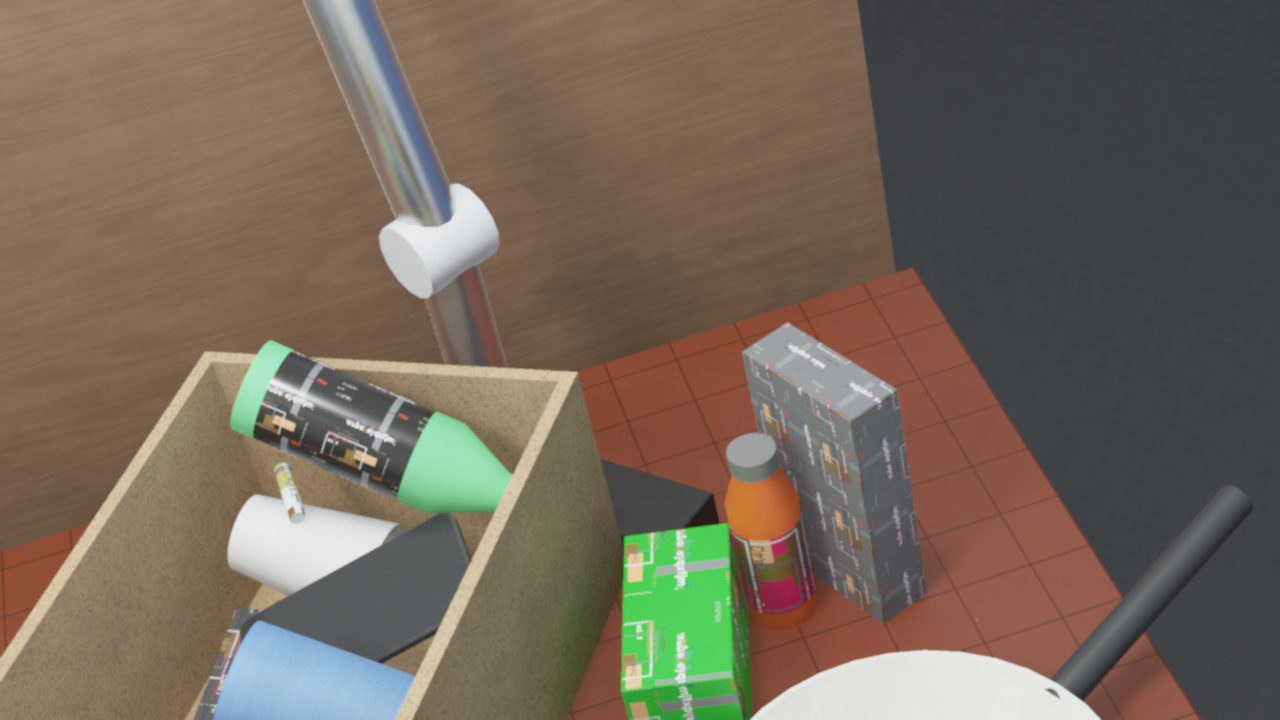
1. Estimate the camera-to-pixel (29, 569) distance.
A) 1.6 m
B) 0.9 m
A)
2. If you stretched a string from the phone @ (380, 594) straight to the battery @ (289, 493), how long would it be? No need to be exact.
0.1 m
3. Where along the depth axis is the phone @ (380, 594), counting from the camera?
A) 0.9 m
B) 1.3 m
B)
